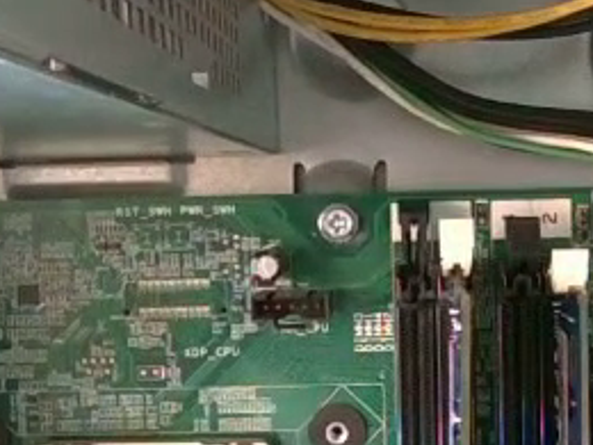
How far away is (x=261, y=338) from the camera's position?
0.19 m

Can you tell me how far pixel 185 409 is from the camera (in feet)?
0.62

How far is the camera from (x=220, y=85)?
0.463ft

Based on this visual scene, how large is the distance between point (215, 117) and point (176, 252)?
60 millimetres

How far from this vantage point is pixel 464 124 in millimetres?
178

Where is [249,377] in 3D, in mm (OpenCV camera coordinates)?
(-9, 32, 189)

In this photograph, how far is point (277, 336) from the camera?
18.8 centimetres

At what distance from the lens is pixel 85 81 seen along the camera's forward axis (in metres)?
0.09

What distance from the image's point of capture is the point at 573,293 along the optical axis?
0.532 feet

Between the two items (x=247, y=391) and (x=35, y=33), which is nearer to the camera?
(x=35, y=33)

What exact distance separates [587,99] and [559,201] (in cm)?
2.5

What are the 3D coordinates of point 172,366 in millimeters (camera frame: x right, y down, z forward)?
(-25, 30, 191)

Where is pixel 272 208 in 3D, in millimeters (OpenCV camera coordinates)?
(-4, -3, 189)

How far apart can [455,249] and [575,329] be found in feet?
0.09

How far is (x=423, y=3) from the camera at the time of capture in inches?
7.64

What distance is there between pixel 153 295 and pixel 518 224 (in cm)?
7.7

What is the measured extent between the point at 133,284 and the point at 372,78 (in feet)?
0.21

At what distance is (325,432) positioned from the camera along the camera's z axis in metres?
0.19

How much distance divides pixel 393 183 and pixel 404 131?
0.038 ft
